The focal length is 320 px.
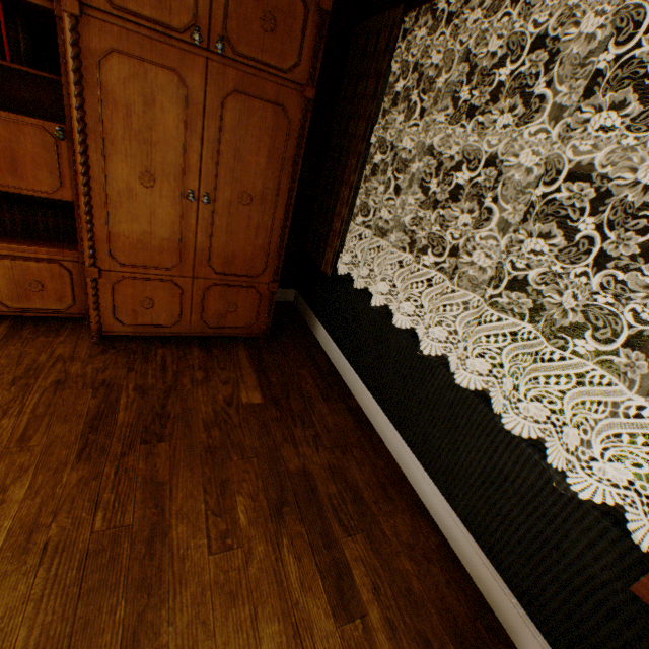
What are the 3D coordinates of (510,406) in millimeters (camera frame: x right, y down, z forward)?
(911, 400, 1589)

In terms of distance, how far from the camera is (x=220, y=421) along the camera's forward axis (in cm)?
212

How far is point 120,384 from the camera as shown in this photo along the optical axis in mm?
2184

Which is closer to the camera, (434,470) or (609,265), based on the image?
(434,470)

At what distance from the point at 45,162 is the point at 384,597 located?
123 inches

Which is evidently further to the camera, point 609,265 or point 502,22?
point 609,265

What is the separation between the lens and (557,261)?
648 inches

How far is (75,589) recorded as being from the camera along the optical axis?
1237mm

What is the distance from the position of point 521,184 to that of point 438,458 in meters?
1.51

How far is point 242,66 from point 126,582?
272 cm

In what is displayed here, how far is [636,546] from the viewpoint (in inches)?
42.8

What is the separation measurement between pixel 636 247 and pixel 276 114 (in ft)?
58.9

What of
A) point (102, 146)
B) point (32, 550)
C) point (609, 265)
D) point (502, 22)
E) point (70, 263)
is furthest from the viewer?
point (609, 265)

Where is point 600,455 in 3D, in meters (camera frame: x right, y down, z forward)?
(1.09, 0.52, 1.28)

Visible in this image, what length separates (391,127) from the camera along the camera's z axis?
2.55 metres

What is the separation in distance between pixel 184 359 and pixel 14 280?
1.29m

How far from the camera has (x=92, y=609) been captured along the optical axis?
3.94 ft

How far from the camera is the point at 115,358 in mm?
2395

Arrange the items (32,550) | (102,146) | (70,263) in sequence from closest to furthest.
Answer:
(32,550)
(102,146)
(70,263)

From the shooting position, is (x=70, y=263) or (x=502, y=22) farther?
(x=70, y=263)

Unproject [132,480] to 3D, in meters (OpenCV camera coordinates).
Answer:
(-0.98, 0.79, 1.65)

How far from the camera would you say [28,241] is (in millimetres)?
2340

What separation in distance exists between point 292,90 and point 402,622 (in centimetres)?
298
